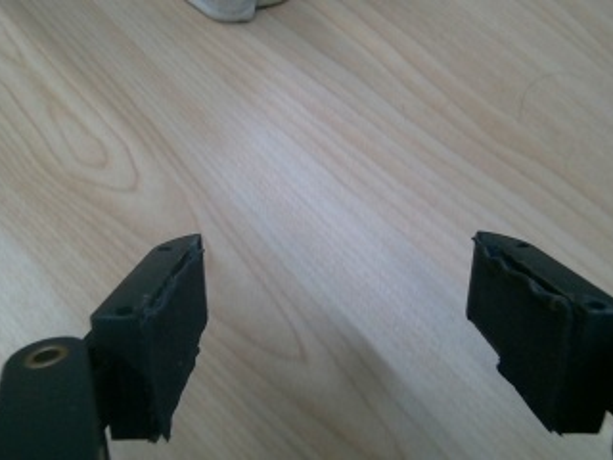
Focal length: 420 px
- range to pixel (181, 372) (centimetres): 7.7
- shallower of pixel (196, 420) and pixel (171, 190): pixel (196, 420)
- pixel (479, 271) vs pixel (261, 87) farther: pixel (261, 87)
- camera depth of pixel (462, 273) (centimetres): 14.5
